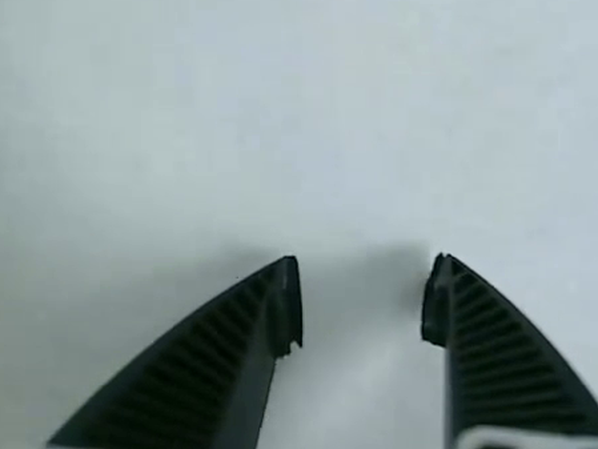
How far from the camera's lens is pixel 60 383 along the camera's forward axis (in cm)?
15.0

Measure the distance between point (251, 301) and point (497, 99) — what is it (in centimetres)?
7.3

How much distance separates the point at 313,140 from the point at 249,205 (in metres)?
0.021

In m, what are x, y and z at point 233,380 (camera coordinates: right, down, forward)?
(-0.010, 0.024, 0.096)

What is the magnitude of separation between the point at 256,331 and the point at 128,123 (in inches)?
2.22

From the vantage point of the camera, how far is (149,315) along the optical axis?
14.6 cm

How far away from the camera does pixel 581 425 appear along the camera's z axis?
0.269 feet

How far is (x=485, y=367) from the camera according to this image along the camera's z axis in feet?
0.309

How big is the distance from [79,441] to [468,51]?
106mm

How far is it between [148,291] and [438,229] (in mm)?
70

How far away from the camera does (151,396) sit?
0.092 metres

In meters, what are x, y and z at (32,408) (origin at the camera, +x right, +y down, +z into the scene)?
(-0.064, 0.044, 0.152)

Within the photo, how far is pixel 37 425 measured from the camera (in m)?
0.153

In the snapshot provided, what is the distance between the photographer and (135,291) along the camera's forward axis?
0.144 m

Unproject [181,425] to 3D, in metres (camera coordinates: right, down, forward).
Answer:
(-0.016, 0.028, 0.088)

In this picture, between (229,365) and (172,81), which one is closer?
(229,365)

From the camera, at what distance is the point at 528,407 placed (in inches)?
3.39

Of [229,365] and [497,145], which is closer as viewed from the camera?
[229,365]

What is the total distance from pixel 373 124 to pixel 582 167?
53 mm

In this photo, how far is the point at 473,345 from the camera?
9.9 centimetres

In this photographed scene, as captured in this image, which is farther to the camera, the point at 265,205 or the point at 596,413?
the point at 265,205
